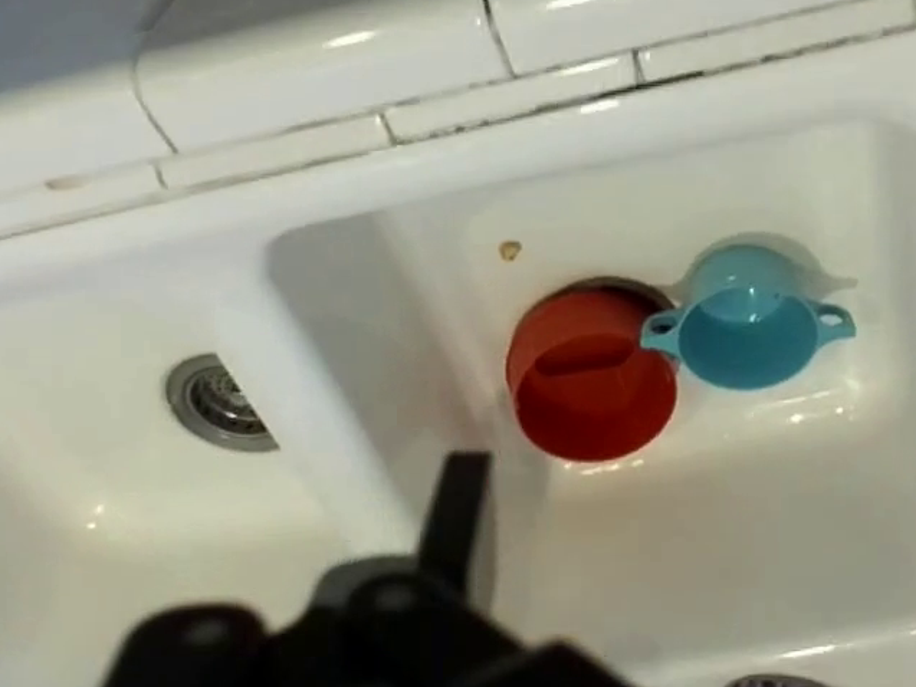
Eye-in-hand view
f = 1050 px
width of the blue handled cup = 99 millimeters
